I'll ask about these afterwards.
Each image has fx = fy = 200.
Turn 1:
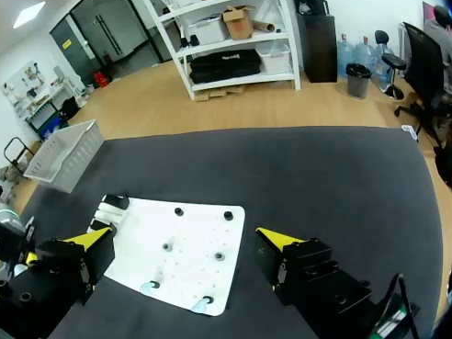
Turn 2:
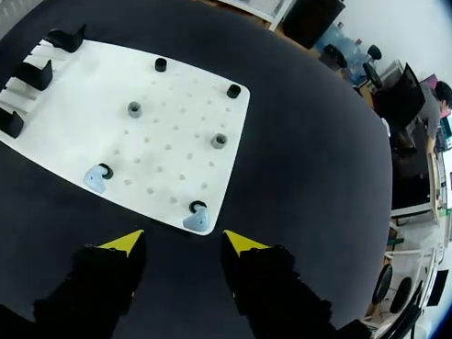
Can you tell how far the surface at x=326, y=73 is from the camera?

12 inches

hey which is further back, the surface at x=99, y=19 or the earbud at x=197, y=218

the surface at x=99, y=19

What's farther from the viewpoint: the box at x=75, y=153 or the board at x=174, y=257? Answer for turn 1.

the box

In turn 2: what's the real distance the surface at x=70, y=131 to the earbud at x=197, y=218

5 inches

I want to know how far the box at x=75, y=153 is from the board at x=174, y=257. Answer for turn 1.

16 inches

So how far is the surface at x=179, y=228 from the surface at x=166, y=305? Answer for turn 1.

5 inches

